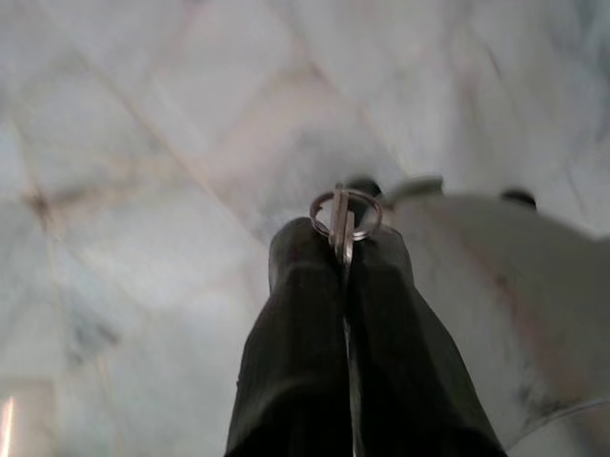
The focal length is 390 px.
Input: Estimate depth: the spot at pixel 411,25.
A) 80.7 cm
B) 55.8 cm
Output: B) 55.8 cm
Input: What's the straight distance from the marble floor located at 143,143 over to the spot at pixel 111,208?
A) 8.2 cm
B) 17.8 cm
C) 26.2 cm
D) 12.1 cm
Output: D) 12.1 cm
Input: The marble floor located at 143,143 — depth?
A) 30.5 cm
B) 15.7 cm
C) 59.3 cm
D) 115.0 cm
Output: C) 59.3 cm
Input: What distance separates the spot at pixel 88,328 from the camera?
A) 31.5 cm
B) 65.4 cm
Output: B) 65.4 cm
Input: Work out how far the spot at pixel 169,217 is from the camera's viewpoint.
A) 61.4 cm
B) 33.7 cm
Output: A) 61.4 cm
